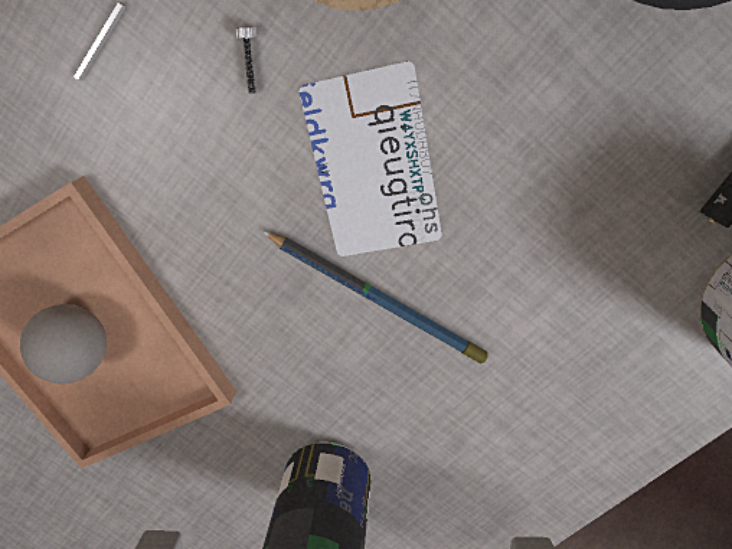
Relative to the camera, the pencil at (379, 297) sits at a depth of 31.7 cm.
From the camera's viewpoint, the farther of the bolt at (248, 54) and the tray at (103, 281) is the tray.
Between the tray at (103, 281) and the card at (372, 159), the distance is 16.3 cm.
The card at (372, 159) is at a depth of 29.6 cm.
